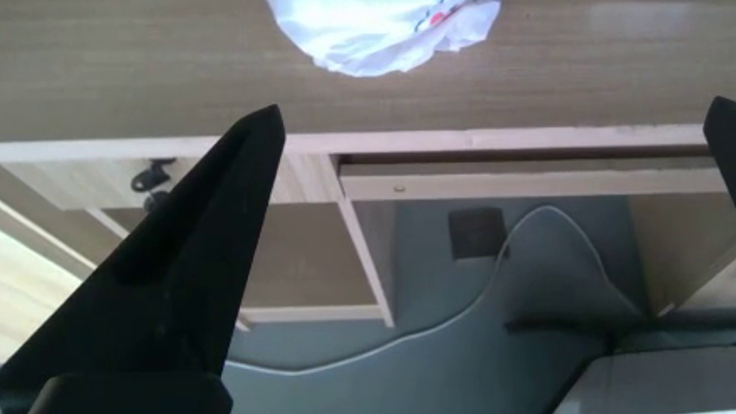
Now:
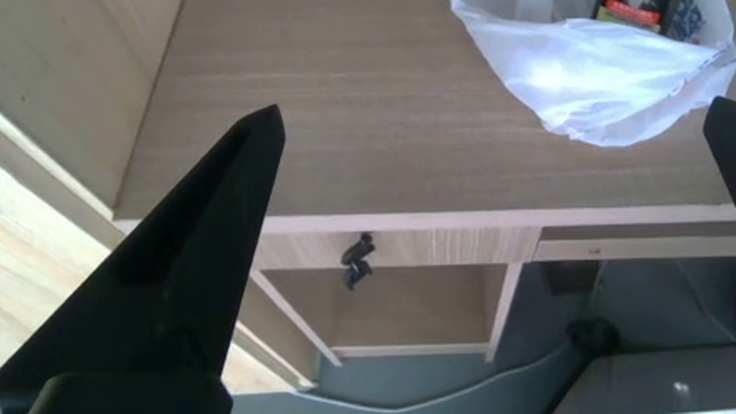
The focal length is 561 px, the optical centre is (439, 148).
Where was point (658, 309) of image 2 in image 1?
[559, 276]
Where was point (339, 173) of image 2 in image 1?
[123, 104]
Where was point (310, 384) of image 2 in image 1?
hidden
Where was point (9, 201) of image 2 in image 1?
out of view
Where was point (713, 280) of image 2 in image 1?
[615, 249]
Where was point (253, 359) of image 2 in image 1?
hidden
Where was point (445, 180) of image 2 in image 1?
[217, 109]
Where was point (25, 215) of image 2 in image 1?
out of view
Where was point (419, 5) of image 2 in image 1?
out of view
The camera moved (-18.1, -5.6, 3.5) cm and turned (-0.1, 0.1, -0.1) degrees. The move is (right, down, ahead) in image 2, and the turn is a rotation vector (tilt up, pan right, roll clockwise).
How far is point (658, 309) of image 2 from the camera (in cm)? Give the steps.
Match in image 1: (559, 276)
Lens distortion: small
With the camera's turn undone = (559, 276) rotated by (0.1, -0.1, 0.1) degrees = (558, 275)
Disparity in x = 558 − 658 = -100 px
Pixels from centre = 558 − 439 = 119 px
Depth = (focal length × move right − pixels from centre × move ahead) ÷ disparity = (561 × (-18.1) − 119 × 3.5) ÷ (-100) = (-10154.1 − 416.5) ÷ (-100) = -10570.6 ÷ (-100) = 105.7 cm
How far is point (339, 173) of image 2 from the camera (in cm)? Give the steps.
Match in image 1: (123, 104)
Lens distortion: small
With the camera's turn undone = (123, 104) rotated by (0.1, -0.1, 0.1) degrees = (122, 102)
Disparity in x = 122 − 339 = -217 px
Pixels from centre = 122 − 439 = -317 px
Depth = (focal length × move right − pixels from centre × move ahead) ÷ disparity = (561 × (-18.1) − (-317) × 3.5) ÷ (-217) = (-10154.1 − (-1109.5)) ÷ (-217) = -9044.6 ÷ (-217) = 41.7 cm
